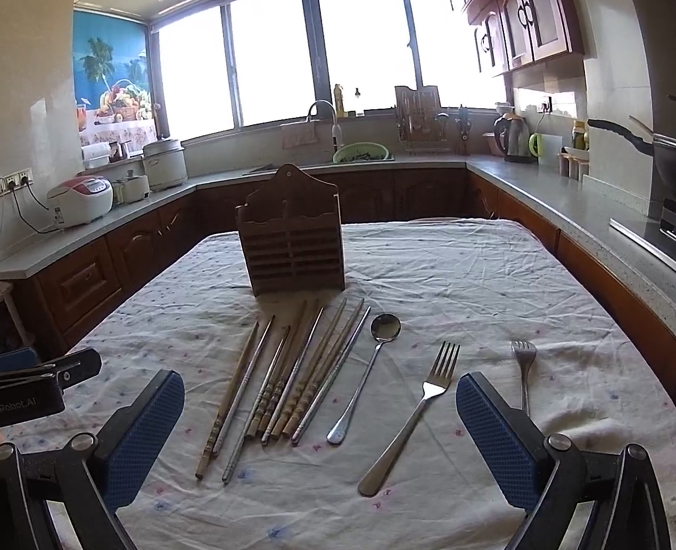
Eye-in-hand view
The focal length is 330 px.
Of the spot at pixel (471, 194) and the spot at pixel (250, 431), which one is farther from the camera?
The spot at pixel (471, 194).
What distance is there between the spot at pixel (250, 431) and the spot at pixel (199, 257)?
52.2 cm.
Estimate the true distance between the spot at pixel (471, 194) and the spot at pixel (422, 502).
139.5 cm.
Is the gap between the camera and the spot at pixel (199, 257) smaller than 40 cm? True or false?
False.
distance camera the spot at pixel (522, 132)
131.9 cm.
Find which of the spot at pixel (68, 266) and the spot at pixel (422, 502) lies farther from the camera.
The spot at pixel (68, 266).
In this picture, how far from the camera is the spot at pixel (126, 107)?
177.2 cm.
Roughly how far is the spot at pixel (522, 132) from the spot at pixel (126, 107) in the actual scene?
251.5 cm.
